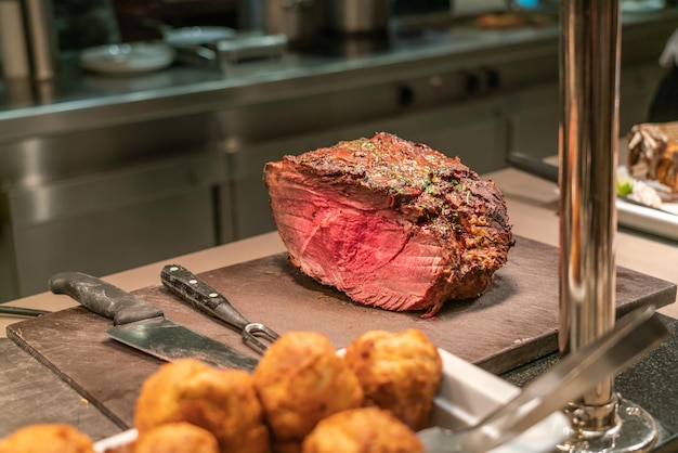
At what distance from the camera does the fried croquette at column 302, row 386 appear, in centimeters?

107.1 centimeters.

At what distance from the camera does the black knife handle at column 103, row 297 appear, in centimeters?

142.4 centimeters.

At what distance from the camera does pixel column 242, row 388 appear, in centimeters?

106.7 centimeters.

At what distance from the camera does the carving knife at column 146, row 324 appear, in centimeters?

137.7 centimeters.

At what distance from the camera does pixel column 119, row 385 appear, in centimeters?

129.1 centimeters.

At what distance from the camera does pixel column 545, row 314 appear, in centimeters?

141.2 centimeters.

